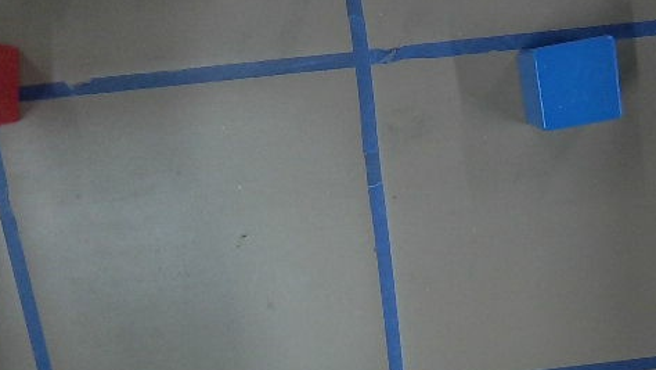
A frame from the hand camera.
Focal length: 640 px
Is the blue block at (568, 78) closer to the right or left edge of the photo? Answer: right
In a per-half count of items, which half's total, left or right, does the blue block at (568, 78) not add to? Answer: left
